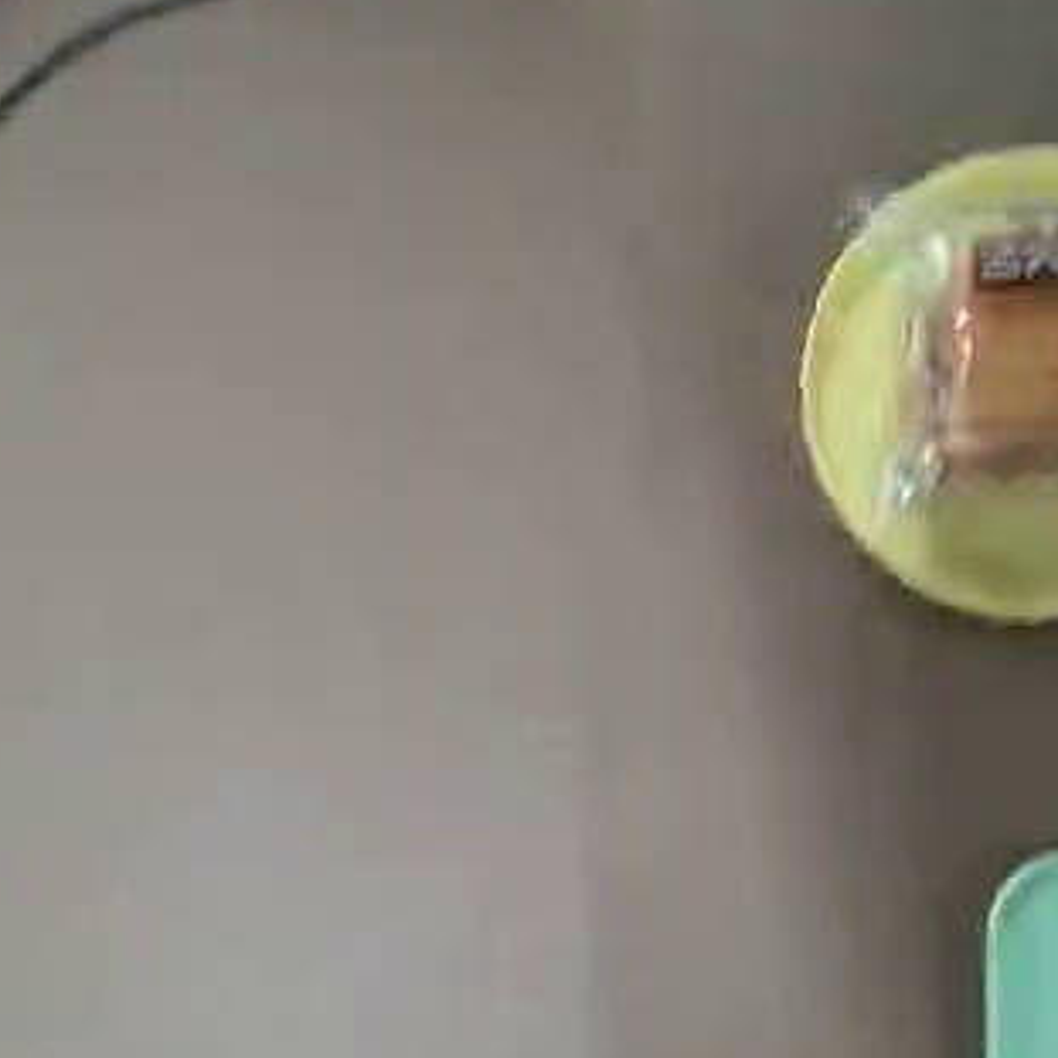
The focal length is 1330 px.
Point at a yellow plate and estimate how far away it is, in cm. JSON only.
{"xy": [988, 549], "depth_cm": 54.1}
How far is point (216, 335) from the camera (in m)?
0.561
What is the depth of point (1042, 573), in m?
0.538
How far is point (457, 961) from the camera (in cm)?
56.6
